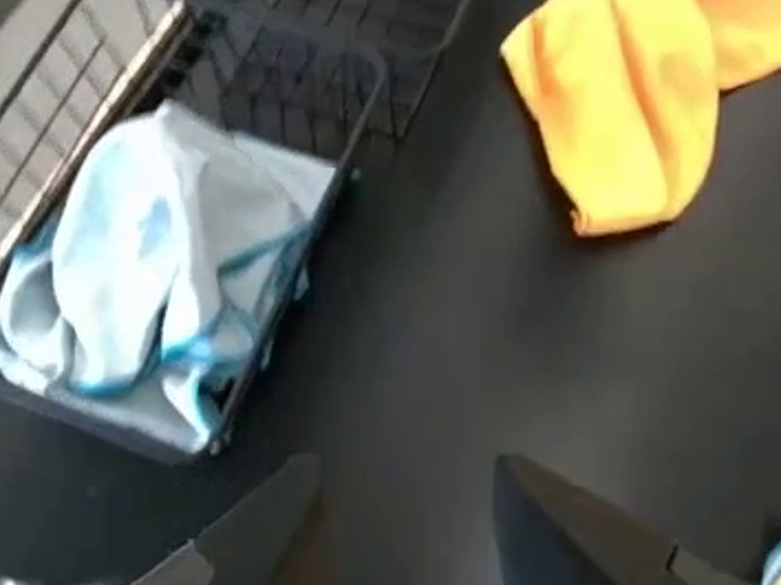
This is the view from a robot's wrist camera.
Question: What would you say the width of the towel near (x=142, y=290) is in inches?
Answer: 6.0 in.

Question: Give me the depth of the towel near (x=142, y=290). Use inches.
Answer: 18.1 in.

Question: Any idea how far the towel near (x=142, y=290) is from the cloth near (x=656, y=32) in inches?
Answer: 16.9 in.

